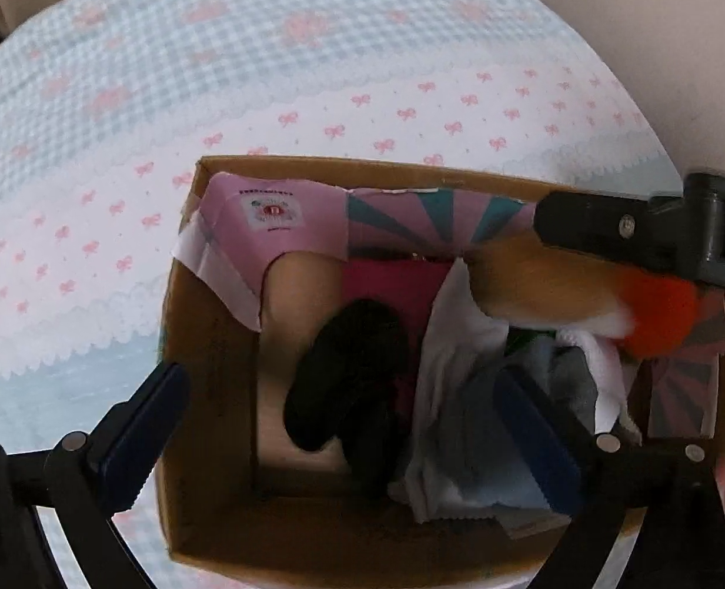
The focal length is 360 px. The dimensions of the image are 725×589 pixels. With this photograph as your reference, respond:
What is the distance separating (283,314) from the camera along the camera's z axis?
202mm

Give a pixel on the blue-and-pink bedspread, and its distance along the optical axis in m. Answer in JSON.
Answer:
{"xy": [107, 138], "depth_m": 0.231}

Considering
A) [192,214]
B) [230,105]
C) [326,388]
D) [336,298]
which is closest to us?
[192,214]

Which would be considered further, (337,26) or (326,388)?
(337,26)

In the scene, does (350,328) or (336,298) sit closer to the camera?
(350,328)

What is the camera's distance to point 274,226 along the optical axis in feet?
0.558

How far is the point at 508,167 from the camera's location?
24.9cm

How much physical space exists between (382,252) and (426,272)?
26mm

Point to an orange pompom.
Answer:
(660, 314)

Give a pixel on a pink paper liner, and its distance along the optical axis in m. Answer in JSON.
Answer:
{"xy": [272, 220], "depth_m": 0.164}

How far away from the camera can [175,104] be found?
241mm

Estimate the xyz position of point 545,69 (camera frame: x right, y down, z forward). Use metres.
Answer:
(0.192, -0.224, 0.286)

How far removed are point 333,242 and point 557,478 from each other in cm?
14.9

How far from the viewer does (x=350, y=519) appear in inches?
6.21

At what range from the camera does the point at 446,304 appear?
0.177m

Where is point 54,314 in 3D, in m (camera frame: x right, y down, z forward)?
(-0.226, 0.021, 0.198)

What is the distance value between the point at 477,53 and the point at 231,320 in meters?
0.316

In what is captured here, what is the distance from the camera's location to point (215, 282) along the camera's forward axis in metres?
0.143

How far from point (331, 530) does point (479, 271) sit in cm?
14.4

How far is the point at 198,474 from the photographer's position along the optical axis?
124 mm

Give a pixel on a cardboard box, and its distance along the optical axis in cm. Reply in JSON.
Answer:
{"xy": [207, 350], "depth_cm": 13.9}
